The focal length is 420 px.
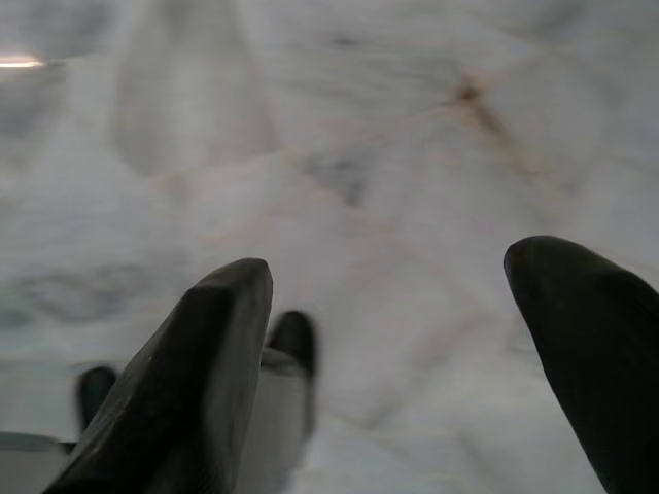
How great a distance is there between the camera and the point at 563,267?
80 millimetres

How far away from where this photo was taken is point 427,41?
789 millimetres

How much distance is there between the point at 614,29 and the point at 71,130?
1.040 m

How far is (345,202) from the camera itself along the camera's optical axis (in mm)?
704

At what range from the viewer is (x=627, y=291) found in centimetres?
6.6

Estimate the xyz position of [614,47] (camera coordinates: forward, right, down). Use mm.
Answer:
(807, 549, -374)

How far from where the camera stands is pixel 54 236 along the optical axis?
0.721 m

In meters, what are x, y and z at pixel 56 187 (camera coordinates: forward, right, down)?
(0.739, -0.487, -0.095)

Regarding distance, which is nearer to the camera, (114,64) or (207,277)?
(207,277)

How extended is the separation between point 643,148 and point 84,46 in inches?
42.12

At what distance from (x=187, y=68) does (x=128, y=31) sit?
0.132m

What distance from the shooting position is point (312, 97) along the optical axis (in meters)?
0.769

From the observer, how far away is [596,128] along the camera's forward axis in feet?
2.625

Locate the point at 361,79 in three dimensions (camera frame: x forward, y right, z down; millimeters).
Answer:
(776, 59, -301)

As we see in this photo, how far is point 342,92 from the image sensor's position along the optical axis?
2.530ft

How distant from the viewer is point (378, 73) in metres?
0.779

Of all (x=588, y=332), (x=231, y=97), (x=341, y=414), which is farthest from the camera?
(x=231, y=97)

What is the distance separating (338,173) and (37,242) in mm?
535

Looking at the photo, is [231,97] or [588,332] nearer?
[588,332]

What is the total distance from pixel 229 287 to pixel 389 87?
0.771 meters

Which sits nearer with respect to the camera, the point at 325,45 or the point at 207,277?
the point at 207,277

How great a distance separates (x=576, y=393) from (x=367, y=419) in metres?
0.618

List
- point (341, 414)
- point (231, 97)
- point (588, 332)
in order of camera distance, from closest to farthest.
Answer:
point (588, 332) < point (341, 414) < point (231, 97)
